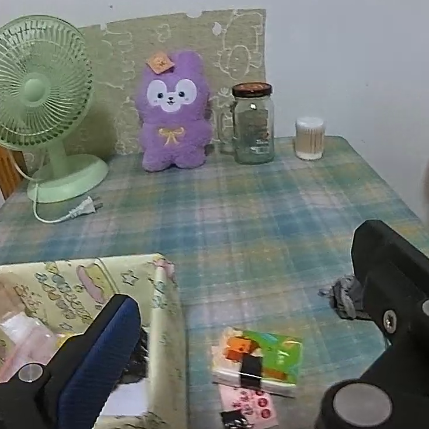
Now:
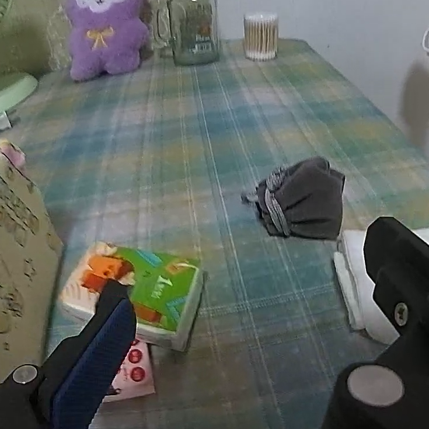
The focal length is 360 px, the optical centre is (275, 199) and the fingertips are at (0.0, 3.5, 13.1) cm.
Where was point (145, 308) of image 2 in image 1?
[274, 370]
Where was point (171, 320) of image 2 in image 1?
[294, 378]
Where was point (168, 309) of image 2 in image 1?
[290, 371]
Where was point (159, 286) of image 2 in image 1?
[280, 357]
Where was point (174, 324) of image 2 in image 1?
[295, 380]
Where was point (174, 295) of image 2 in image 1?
[292, 362]
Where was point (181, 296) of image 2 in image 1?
[296, 362]
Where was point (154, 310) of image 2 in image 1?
[281, 371]
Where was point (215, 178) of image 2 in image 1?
[295, 275]
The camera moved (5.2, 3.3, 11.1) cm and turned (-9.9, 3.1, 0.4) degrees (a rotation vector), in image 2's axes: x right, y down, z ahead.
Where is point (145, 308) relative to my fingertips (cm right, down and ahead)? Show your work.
In image 1: (274, 370)
Lens distortion: too large to triangulate
Depth ≈ 17.0 cm
Right of the camera ≈ -6.6 cm
Down from the camera ≈ 5.6 cm
Offset = (right, down, depth) − fingertips = (-6.6, 5.6, 17.0) − (0.0, 3.5, 13.1) = (-6.6, 2.1, 3.9) cm
Would the fingertips close on that exact spot? no
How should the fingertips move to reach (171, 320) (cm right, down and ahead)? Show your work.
In image 1: (294, 378)
Lens distortion: too large to triangulate
Depth ≈ 16.8 cm
Right of the camera ≈ -5.2 cm
Down from the camera ≈ 6.1 cm
Offset = (right, down, depth) − fingertips = (-5.2, 6.1, 16.8) − (0.0, 3.5, 13.1) = (-5.2, 2.6, 3.7) cm
Would the fingertips close on that exact spot? no
